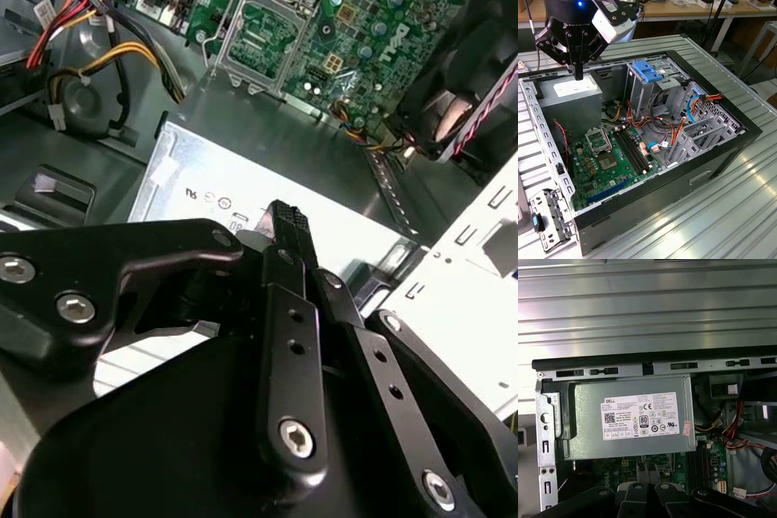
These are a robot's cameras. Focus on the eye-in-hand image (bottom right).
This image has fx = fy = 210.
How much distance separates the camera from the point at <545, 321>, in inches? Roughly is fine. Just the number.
14
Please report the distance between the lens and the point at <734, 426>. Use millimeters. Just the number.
325
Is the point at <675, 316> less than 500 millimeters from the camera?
Yes
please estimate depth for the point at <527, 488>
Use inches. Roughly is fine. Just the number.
13
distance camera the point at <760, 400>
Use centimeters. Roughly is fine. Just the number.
29
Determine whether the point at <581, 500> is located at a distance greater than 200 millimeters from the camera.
No
